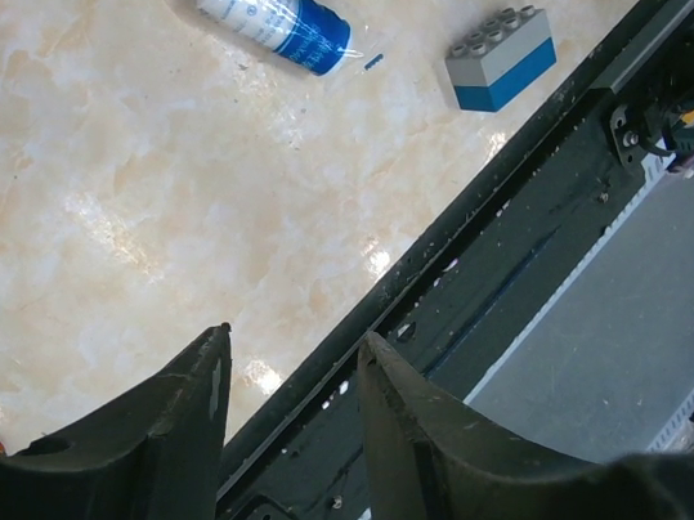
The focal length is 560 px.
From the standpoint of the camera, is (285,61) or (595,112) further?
(595,112)

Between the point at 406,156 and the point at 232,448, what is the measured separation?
234 mm

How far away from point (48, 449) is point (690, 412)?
0.88 meters

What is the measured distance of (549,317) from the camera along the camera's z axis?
529 mm

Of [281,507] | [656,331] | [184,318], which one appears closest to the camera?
[184,318]

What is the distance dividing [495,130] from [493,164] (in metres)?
0.03

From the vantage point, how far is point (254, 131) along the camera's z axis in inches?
12.54

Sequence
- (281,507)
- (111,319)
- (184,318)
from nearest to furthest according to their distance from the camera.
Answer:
(111,319) < (184,318) < (281,507)

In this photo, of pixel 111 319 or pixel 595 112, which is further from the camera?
pixel 595 112

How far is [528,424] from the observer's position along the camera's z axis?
56.1cm

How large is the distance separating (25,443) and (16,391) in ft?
0.11

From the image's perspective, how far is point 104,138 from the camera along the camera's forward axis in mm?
272

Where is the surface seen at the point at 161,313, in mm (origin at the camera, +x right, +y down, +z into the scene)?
(-109, 31, 316)

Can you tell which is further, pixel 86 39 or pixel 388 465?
pixel 86 39

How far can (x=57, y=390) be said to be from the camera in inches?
11.49

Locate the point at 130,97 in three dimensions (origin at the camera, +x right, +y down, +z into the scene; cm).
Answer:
(-11.0, -8.3, 27.4)

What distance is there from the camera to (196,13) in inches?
11.11

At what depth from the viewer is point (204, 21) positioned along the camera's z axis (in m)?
0.29

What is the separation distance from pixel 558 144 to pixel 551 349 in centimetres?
19.3

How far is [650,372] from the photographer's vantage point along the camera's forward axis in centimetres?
67.5

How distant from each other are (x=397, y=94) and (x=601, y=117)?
0.22 metres

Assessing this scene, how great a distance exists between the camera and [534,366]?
0.54m

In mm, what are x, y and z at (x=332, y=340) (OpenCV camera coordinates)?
(-11, 58, 399)
